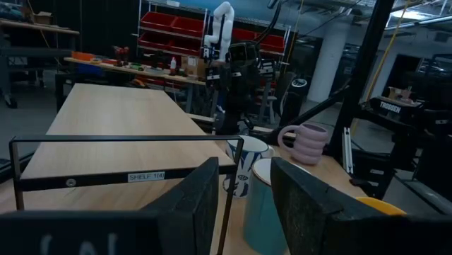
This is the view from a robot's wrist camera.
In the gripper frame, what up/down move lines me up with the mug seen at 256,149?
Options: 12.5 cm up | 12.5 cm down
12.5 cm down
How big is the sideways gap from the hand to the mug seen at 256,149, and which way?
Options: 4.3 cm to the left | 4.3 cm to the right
4.3 cm to the right
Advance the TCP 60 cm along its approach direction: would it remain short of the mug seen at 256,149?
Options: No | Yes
No
